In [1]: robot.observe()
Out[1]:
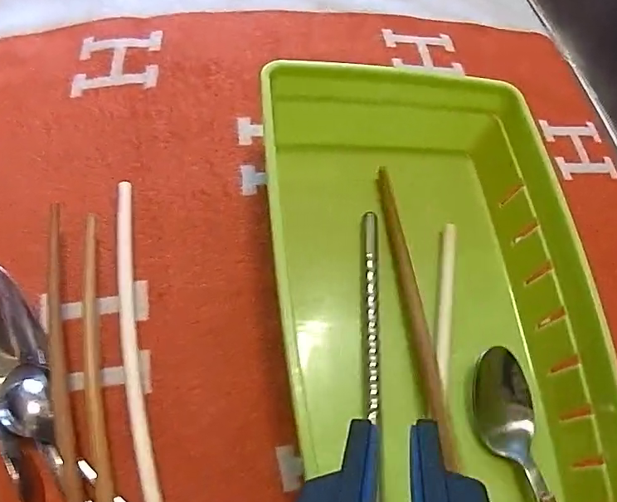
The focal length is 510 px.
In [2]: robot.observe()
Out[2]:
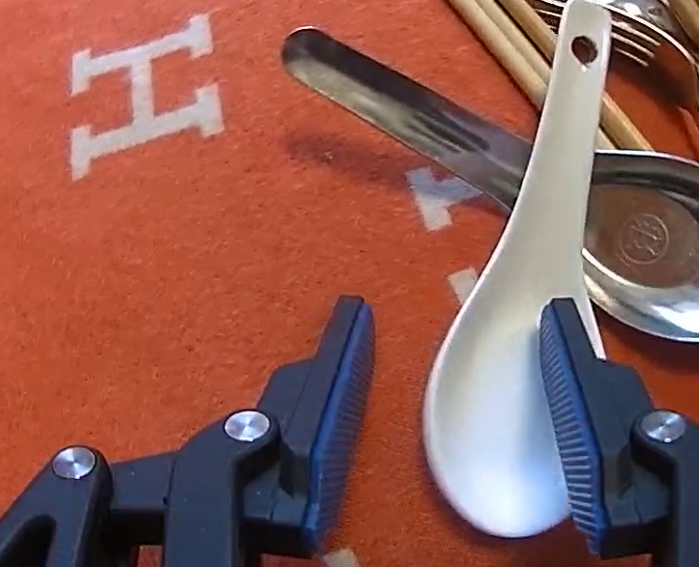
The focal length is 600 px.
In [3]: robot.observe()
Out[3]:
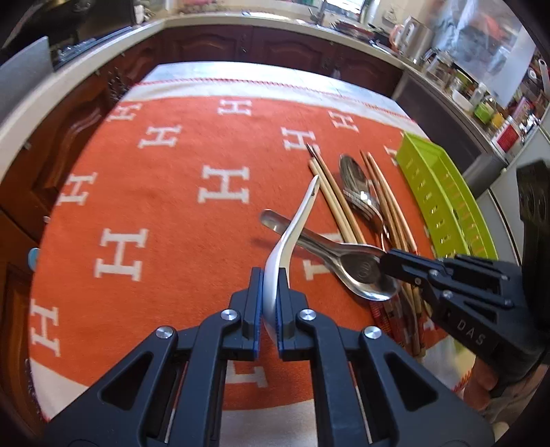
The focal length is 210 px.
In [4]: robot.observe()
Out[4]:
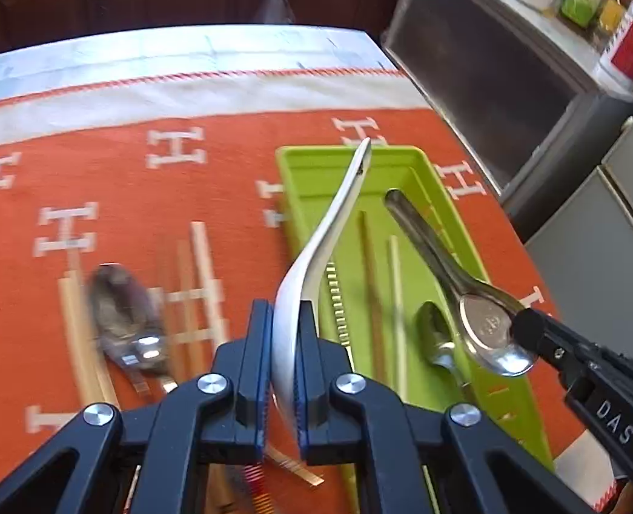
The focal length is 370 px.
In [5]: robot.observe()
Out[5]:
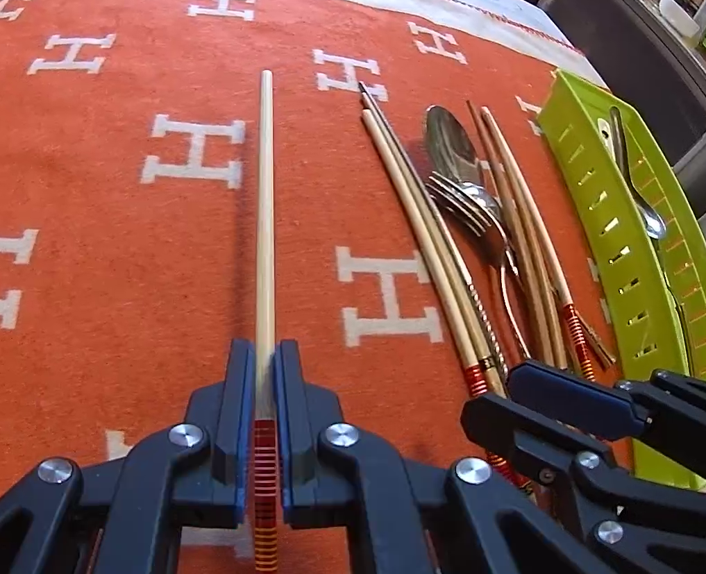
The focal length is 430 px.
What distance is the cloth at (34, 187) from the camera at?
The camera is separated from the cloth at (34, 187) by 145 mm.

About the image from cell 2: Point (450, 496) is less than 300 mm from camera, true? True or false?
True

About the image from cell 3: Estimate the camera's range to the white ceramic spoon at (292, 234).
The white ceramic spoon at (292, 234) sits 136 mm from the camera.

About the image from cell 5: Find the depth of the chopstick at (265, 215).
Along the camera's viewing axis, the chopstick at (265, 215) is 151 mm out.

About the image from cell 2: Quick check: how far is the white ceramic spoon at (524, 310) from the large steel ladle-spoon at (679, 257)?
The estimated distance from the large steel ladle-spoon at (679, 257) to the white ceramic spoon at (524, 310) is 39 mm.

